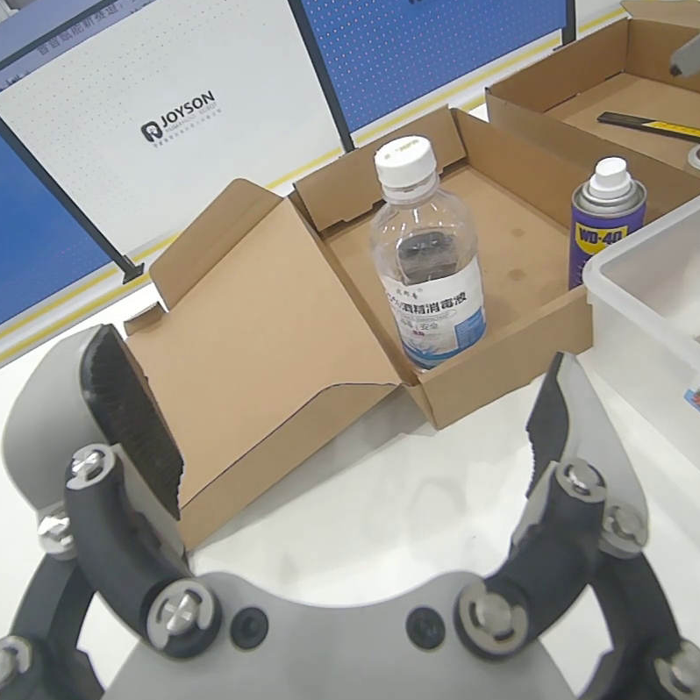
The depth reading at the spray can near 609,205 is 10 inches.
